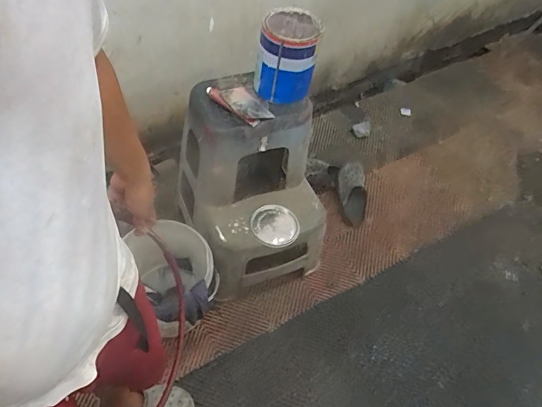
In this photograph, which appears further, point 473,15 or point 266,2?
point 473,15

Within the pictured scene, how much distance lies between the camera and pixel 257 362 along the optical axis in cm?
141.0

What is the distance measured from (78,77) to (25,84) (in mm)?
51

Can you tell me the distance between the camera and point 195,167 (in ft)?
4.275

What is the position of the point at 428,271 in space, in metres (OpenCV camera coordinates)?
(0.621, 0.271, 1.746)

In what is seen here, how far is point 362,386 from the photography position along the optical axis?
1406 millimetres

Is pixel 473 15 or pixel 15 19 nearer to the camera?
pixel 15 19

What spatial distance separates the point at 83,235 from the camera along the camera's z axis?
0.342 metres

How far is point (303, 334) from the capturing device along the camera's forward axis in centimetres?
148.7

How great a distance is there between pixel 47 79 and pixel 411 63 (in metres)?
2.555

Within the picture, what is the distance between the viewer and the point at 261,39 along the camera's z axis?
1.087 m

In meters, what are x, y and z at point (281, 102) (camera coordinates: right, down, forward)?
(0.026, -0.285, 1.185)

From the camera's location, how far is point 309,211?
1354 millimetres

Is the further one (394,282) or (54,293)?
(394,282)

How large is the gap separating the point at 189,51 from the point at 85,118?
1347mm

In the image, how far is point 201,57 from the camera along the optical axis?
1.513 meters

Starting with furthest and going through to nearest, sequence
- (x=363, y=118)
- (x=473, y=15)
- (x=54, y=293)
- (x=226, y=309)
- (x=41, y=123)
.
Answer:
(x=473, y=15) > (x=363, y=118) > (x=226, y=309) > (x=54, y=293) > (x=41, y=123)

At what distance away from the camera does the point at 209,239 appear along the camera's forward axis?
1322mm

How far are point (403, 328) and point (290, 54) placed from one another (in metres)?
1.069

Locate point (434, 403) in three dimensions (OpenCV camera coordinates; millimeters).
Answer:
(522, 646, 1410)

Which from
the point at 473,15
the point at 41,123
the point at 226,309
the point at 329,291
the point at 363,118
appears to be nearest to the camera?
the point at 41,123

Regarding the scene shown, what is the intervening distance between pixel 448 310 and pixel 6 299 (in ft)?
5.385

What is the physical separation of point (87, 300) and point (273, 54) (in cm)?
87.3
